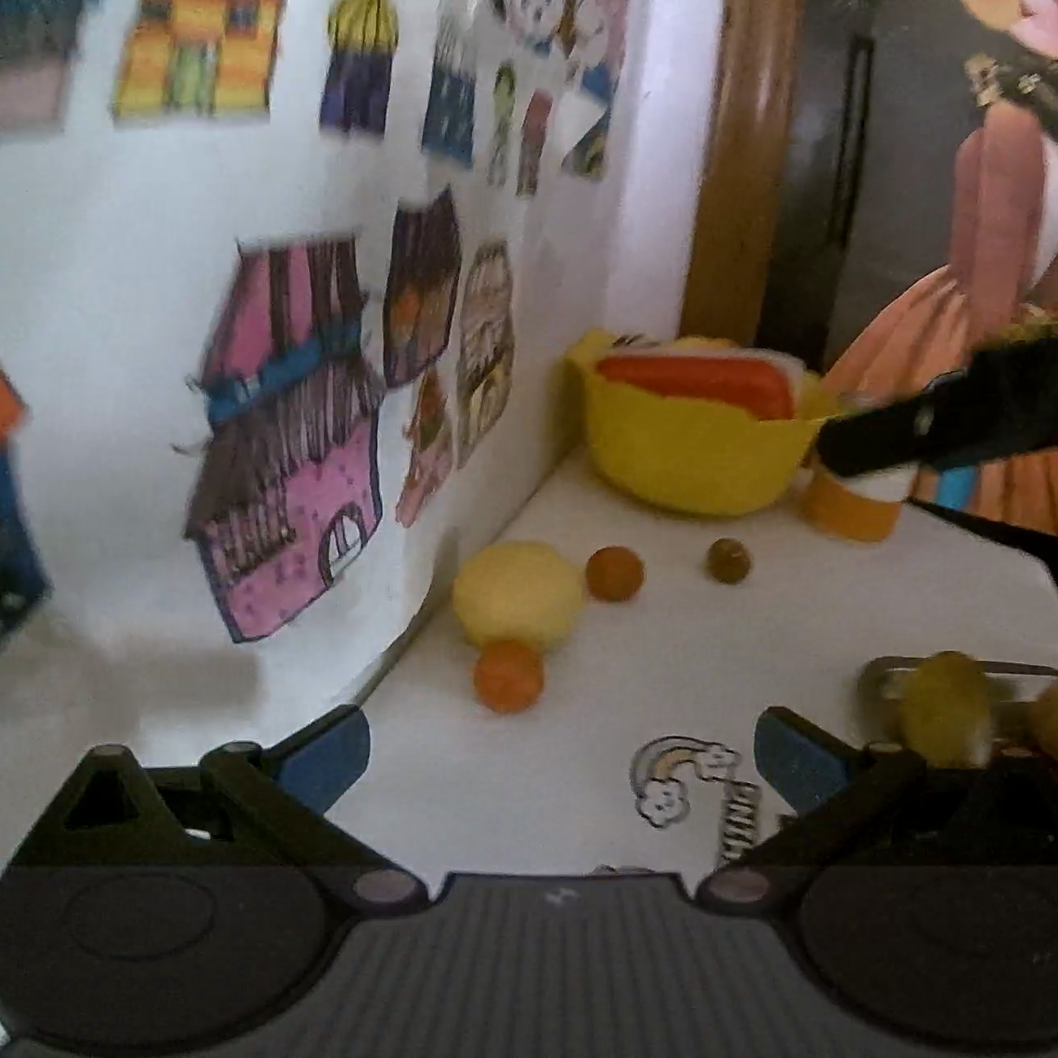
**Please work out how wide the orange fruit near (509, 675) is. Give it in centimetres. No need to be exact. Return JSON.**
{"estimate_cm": 3}

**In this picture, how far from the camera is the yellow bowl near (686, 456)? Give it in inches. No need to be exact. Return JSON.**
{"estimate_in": 15}

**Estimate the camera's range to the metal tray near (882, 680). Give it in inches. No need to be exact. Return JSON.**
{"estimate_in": 11}

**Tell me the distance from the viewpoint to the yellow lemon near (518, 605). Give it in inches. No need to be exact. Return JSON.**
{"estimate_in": 11}

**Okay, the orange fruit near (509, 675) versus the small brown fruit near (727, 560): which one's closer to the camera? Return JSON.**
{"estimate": "orange fruit"}

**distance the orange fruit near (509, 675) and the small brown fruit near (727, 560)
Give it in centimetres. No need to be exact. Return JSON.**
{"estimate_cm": 18}

